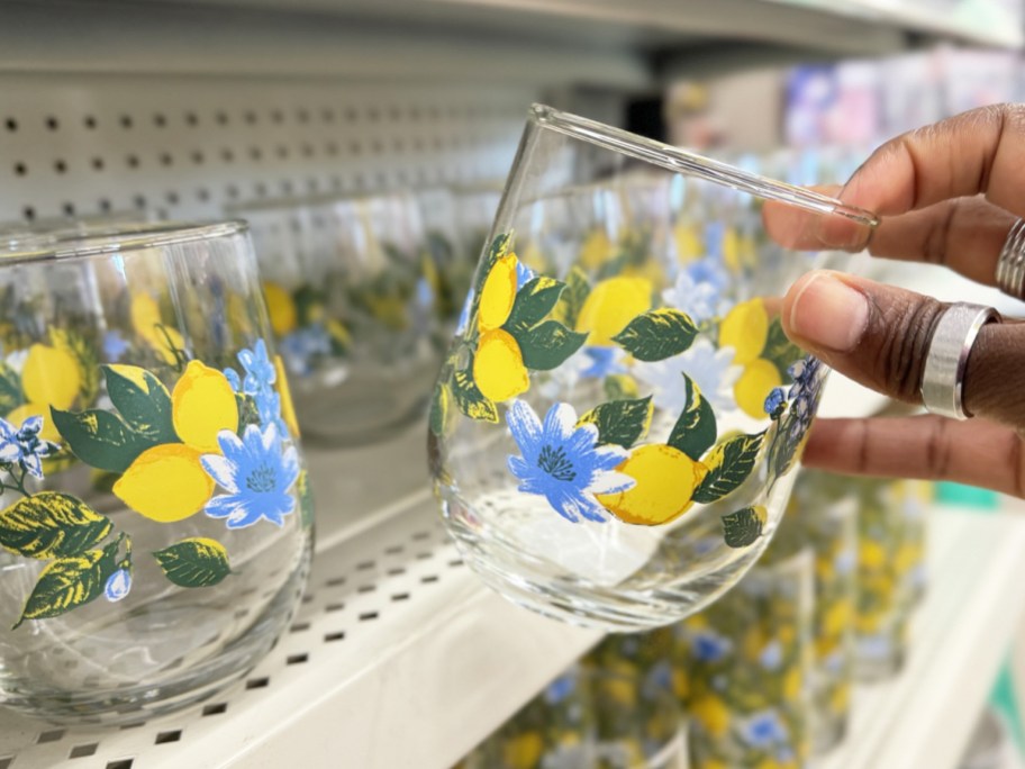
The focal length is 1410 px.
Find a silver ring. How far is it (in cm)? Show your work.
Location: (952, 358)
Endpoints: (935, 413), (968, 305)
Span in the image = √((968 − 935)² + (413 − 305)²) = 113 px
Actual span ≈ 2.3 cm
Distance = focal length × actual span ÷ span in the image = 1410 × 2.3 ÷ 113 = 28.7 cm
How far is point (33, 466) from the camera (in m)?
0.27
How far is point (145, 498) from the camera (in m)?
0.27
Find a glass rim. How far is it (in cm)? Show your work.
Location: (691, 164)
Endpoints: (529, 114), (877, 222)
Span in the image = √((877 − 529)² + (222 − 114)²) = 364 px
Actual span ≈ 7.2 cm
Distance = focal length × actual span ÷ span in the image = 1410 × 7.2 ÷ 364 = 27.9 cm
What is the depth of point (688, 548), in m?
0.32
